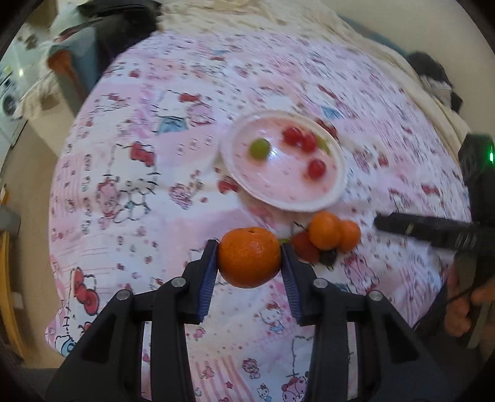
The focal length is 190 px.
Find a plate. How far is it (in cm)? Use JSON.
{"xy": [335, 191], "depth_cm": 25.7}
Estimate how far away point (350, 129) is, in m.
0.34
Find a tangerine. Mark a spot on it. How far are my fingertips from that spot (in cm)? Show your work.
Where the fingertips would meet: pixel (248, 248), depth ≈ 13.1 cm
Tangerine: pixel (248, 261), depth ≈ 10.2 cm
Ahead = object depth - fingertip depth = 10.2 - 13.1 = -2.9 cm
Right of the fingertips ≈ 0.0 cm
Down from the fingertips ≈ 0.0 cm
Straight-line distance = √(ahead² + right² + down²) = √((-2.9)² + 0.0² + 0.0²) = 2.9 cm
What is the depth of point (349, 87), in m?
0.43
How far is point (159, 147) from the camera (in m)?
0.26
